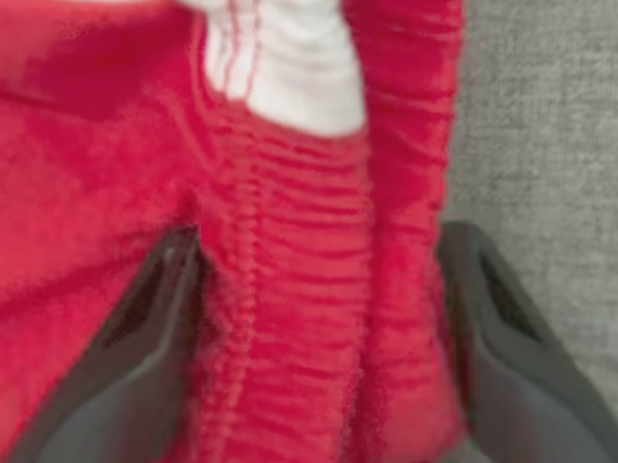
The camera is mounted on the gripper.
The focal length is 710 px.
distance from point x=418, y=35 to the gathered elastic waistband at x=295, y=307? 36 mm
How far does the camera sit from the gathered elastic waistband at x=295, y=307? 85 mm
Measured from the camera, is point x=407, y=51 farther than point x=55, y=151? no
